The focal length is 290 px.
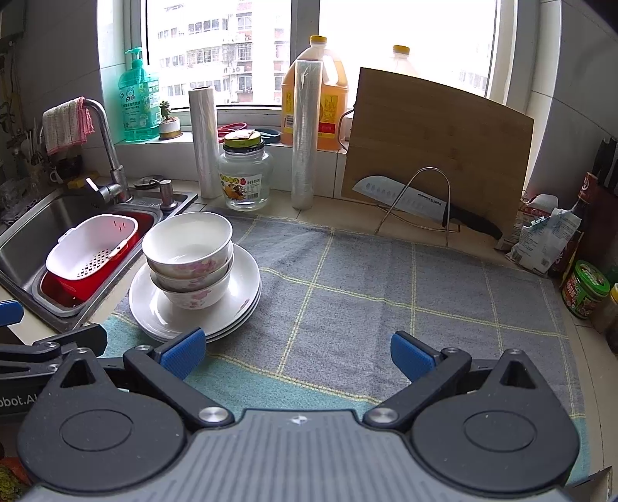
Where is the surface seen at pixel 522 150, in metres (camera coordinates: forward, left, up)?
(0.385, -0.415, 0.215)

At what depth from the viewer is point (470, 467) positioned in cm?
3.5

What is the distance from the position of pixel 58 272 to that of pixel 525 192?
100.3 centimetres

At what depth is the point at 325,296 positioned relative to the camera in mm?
402

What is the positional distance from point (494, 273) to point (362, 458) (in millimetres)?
536

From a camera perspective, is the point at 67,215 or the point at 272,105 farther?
the point at 67,215

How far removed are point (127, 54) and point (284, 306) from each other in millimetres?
844

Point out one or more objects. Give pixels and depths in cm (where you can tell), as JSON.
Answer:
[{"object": "cutting board", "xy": [441, 151], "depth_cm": 43.5}, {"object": "knife", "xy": [421, 204], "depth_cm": 47.3}, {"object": "cloth", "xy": [386, 277], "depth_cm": 43.3}, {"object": "bowls", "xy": [189, 259]}]

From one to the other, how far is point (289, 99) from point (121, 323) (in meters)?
0.504

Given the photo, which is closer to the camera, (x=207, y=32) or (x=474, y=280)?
(x=474, y=280)

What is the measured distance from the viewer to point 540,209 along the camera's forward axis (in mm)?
441

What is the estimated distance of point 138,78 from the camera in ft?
1.804

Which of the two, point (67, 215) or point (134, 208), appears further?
point (67, 215)

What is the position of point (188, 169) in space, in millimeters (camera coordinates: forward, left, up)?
(658, 283, 244)

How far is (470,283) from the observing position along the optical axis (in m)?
0.427

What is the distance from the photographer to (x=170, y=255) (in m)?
0.323

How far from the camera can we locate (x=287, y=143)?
0.577m

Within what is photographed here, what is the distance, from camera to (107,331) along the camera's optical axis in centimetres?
32.1
